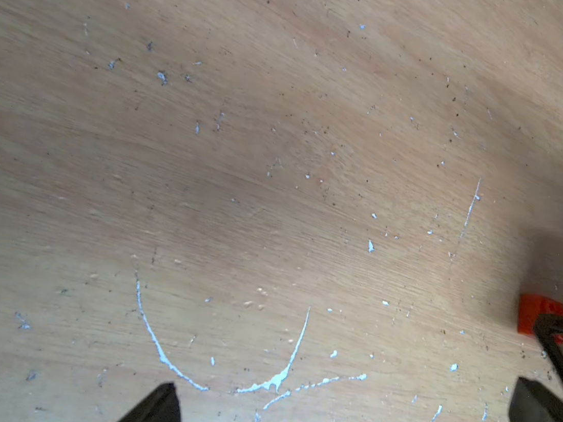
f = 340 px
What's the camera depth reading for the spot at (141, 168)? Give it in centimeters. 21.1 cm
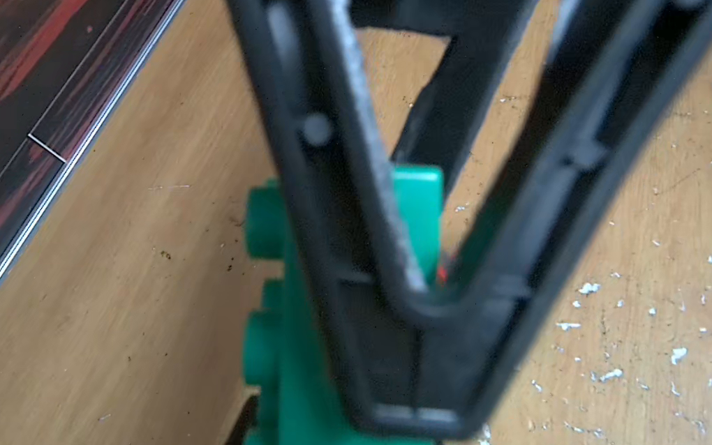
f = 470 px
What's the camera depth reading for the spot at (669, 356)? Give it in centimeters. 27.3 cm
